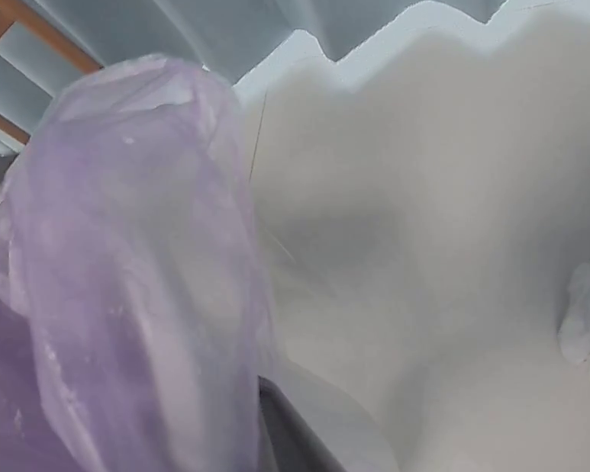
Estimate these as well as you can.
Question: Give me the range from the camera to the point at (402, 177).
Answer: about 49.7 centimetres

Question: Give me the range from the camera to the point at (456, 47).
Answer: about 53.7 centimetres

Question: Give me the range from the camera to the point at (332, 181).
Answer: about 53.9 centimetres

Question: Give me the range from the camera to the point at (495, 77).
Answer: about 49.2 centimetres

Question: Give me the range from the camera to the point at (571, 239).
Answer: about 38.3 centimetres

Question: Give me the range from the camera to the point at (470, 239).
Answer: about 43.1 centimetres

